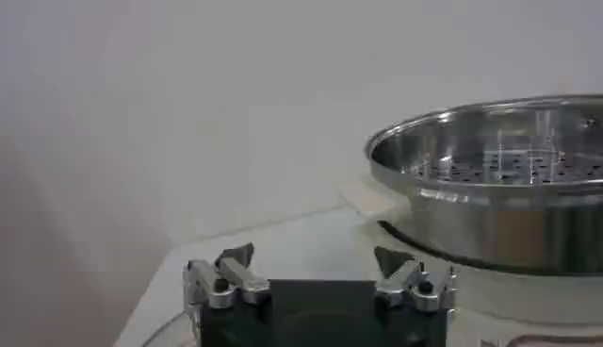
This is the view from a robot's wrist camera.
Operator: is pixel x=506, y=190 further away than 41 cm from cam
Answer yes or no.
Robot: No.
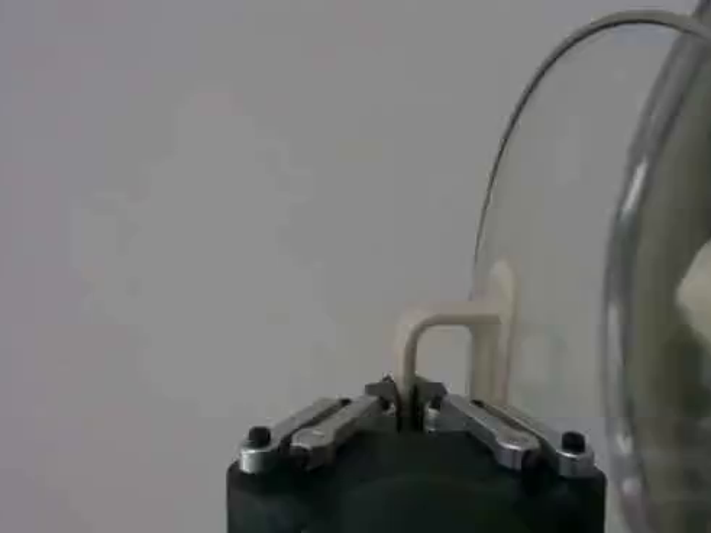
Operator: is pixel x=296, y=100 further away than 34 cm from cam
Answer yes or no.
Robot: Yes.
